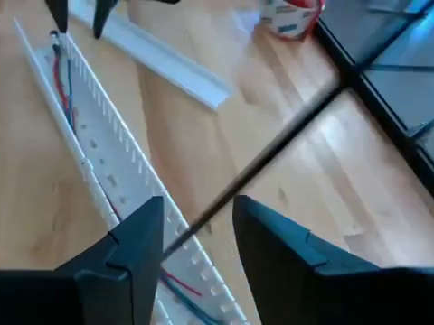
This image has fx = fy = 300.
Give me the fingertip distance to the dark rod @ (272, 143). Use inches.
Distance from the claw tips to the dark rod @ (272, 143) is estimated at 10.6 in.

